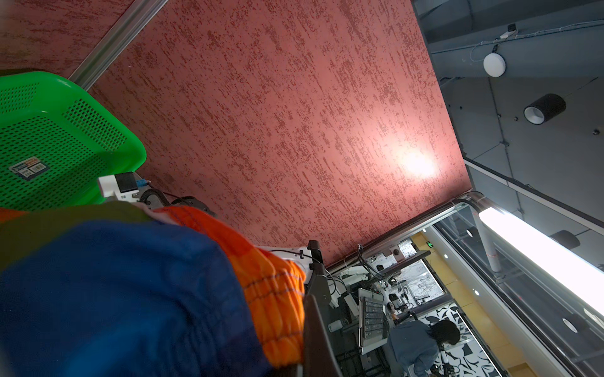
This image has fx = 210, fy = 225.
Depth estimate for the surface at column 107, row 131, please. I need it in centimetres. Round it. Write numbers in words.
fifty-nine centimetres

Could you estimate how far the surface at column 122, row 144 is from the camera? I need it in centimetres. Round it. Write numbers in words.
sixty-two centimetres

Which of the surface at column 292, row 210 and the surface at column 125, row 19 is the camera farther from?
the surface at column 292, row 210

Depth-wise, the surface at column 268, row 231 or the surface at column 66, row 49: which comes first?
the surface at column 66, row 49

